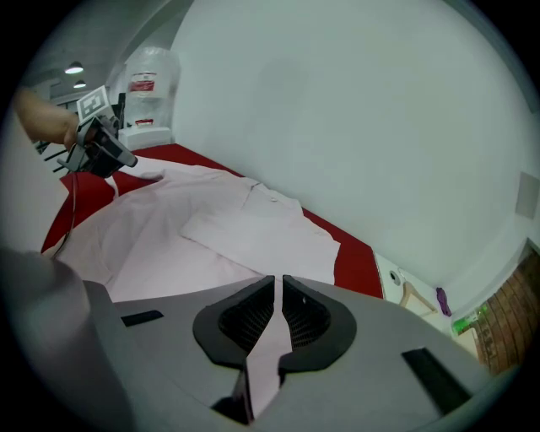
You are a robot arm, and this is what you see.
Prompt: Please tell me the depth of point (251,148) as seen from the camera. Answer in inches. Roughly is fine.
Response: 19 in

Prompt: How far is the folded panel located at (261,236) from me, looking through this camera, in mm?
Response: 294 mm

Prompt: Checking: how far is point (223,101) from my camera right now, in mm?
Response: 416 mm

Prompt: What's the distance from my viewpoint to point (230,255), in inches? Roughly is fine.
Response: 9 in

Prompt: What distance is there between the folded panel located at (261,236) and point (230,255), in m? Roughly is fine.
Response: 0.09 m

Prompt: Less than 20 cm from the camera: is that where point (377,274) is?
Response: Nope

